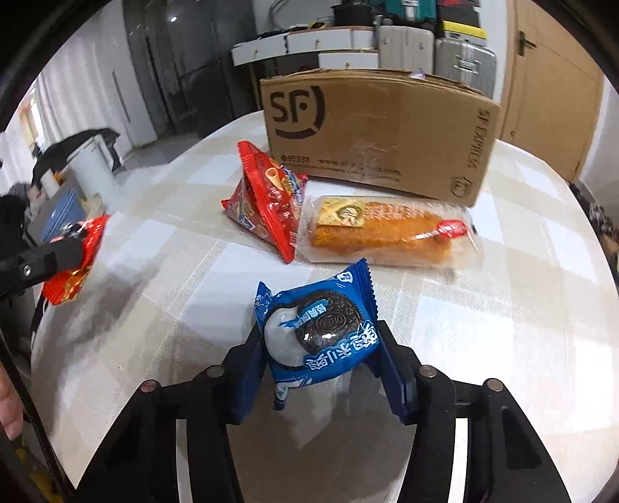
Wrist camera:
The spot at pixel (143, 149) has a depth from the camera of two hundred nineteen centimetres.
The distance from the camera to the spot at pixel (147, 300) comes out to sixteen centimetres.
Between the spot at pixel (489, 380) and the spot at pixel (367, 143), the one that comes first in depth is the spot at pixel (489, 380).
